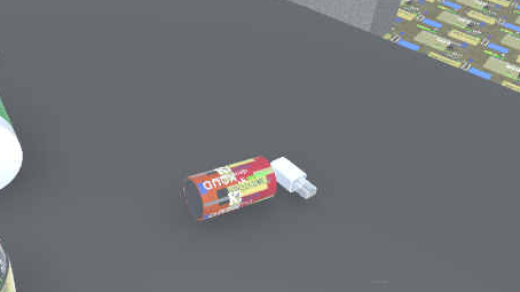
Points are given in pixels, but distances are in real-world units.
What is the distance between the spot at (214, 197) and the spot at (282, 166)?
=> 3.0 inches
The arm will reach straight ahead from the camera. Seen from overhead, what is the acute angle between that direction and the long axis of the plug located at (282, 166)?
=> 46°
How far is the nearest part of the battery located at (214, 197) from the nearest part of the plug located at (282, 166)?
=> 0.6 inches
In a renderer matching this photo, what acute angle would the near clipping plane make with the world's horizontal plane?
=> 53°
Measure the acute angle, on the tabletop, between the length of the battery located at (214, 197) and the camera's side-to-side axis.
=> 31°
